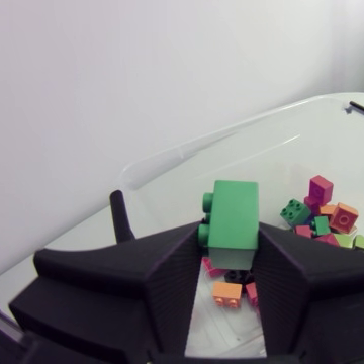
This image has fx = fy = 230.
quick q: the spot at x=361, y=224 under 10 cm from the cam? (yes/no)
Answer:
No
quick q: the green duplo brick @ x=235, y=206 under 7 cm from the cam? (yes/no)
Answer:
No
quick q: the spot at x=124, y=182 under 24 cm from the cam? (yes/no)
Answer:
No
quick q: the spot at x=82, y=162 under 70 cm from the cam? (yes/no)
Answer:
Yes
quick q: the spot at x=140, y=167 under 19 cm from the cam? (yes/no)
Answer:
No
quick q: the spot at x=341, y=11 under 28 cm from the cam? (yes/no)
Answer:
No
